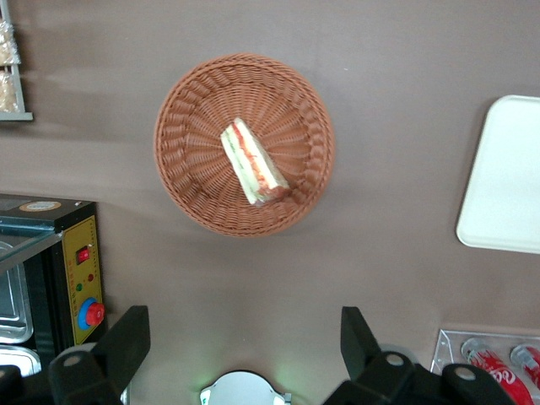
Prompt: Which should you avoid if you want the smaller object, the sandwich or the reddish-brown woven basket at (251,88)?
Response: the reddish-brown woven basket

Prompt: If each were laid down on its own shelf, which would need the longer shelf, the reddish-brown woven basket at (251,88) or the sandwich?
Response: the reddish-brown woven basket

